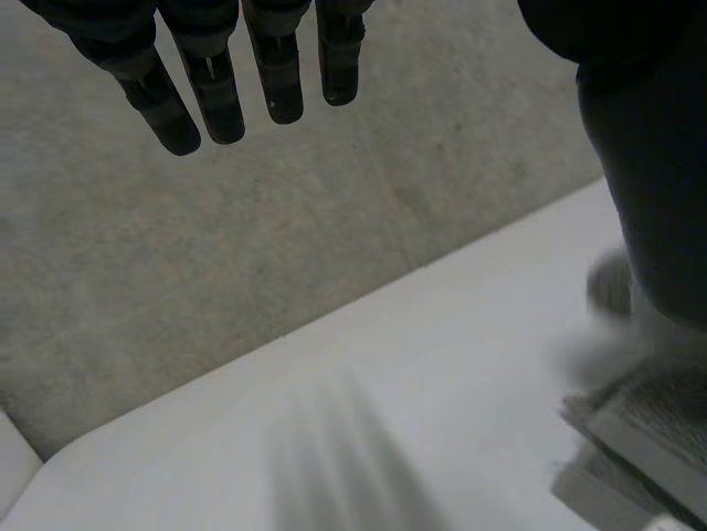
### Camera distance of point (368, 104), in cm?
59.0 cm

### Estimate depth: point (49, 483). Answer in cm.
48.7 cm

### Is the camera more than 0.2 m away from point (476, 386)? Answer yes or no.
Yes

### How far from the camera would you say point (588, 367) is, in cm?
31.0 cm

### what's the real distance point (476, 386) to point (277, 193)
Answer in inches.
14.4 in

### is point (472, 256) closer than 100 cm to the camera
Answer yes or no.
Yes

